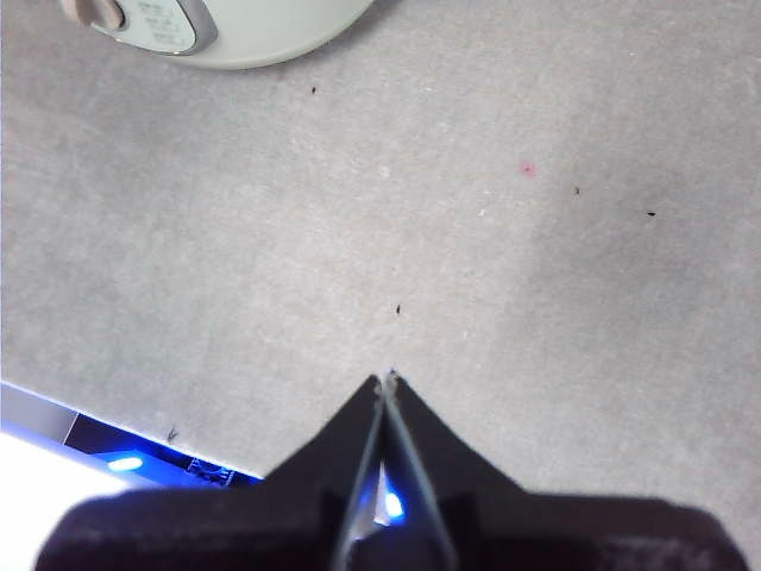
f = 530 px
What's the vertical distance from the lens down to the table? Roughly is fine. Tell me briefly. The camera is 14 in above the table.
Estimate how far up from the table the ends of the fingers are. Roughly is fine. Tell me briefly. The tool tip's height over the table is 9 in.
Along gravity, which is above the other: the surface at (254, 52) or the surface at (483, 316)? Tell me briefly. The one that's higher is the surface at (254, 52).
